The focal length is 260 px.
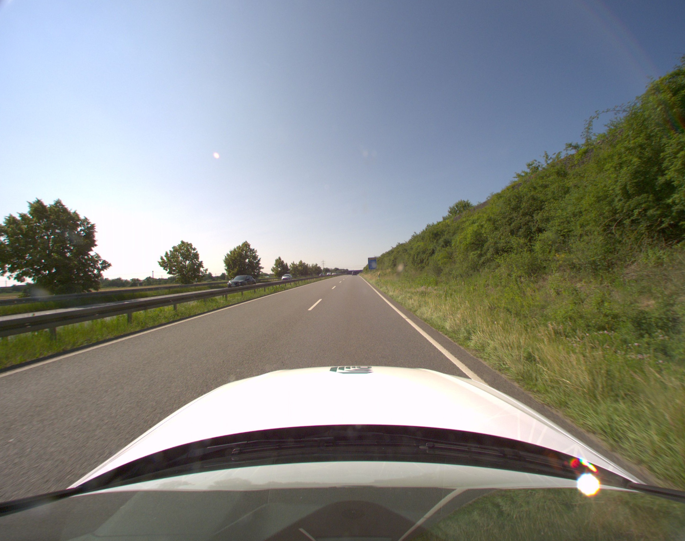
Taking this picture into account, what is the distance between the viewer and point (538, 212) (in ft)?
36.1

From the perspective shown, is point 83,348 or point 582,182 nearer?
point 83,348

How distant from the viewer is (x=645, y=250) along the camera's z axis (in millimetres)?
6465

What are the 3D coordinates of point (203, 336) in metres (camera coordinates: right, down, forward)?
(-3.48, 1.61, 6.21)

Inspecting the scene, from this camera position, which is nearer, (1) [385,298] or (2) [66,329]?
(2) [66,329]

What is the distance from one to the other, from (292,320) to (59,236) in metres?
20.8

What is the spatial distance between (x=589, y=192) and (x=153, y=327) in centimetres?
1312

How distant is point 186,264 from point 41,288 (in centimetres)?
1816

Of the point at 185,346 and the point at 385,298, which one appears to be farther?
the point at 385,298

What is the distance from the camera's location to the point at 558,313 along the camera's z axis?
245 inches

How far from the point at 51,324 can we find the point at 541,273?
45.8 ft

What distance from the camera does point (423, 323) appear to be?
728 centimetres

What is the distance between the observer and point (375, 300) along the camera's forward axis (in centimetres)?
1321

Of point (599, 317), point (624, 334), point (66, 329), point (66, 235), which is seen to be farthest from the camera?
point (66, 235)

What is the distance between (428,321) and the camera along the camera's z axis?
742 centimetres

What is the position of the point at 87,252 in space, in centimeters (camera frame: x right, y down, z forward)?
(-1881, -117, 1856)

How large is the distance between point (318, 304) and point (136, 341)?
6965mm

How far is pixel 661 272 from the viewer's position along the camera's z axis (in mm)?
5606

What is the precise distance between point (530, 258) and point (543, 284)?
4.65 feet

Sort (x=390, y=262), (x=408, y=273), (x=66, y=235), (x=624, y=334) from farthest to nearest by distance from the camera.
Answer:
(x=390, y=262) > (x=408, y=273) > (x=66, y=235) > (x=624, y=334)

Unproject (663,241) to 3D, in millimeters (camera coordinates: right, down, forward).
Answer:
(7861, -668, 6368)

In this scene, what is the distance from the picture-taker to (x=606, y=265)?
7.36m

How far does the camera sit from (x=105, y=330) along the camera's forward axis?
260 inches
